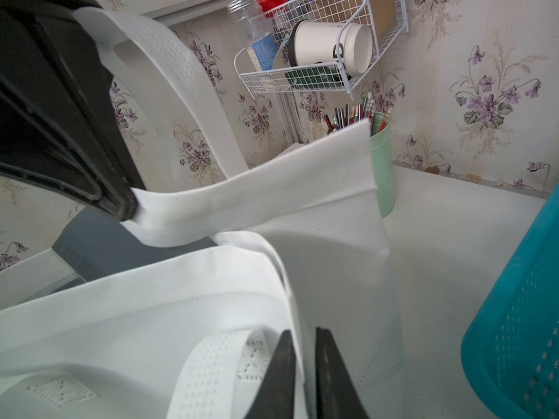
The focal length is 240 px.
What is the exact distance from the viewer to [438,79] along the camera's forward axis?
40.8 centimetres

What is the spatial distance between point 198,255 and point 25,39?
3.99 inches

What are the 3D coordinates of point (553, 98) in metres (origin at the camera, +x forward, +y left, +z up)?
(0.303, -0.401, 0.152)

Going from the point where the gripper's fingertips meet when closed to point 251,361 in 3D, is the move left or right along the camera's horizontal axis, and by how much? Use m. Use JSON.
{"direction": "left", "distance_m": 0.019}

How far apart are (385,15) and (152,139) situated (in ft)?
1.81

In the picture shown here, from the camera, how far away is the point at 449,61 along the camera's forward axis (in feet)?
1.25

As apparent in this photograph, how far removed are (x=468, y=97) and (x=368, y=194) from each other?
444mm

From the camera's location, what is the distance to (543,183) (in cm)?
35.4

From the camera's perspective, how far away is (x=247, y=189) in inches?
3.83

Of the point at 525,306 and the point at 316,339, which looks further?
the point at 525,306

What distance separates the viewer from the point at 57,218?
1.806ft

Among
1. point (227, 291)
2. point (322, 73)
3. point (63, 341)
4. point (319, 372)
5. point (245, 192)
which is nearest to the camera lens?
point (319, 372)

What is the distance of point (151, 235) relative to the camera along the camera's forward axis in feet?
0.38

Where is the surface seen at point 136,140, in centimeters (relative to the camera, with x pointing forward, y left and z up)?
(58.6, 33.1, 15.2)

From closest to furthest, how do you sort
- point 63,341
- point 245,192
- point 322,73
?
point 245,192 → point 63,341 → point 322,73

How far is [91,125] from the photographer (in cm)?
10.9

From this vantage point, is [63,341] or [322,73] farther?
[322,73]

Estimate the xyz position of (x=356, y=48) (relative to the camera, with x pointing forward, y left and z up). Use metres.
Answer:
(0.336, -0.115, 0.222)

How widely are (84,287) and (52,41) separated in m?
0.11

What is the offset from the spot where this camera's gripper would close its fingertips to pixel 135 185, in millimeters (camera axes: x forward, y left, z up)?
(20, 76, 61)

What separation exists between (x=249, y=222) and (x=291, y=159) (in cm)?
3.3

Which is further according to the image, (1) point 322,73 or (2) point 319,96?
(2) point 319,96

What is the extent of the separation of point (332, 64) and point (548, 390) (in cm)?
42.3

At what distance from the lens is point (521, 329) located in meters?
0.20

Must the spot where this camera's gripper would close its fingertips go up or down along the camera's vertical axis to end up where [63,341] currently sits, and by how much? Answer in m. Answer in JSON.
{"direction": "down", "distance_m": 0.030}

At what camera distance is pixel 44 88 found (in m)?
0.10

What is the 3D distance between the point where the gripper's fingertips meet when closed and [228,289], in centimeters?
5.2
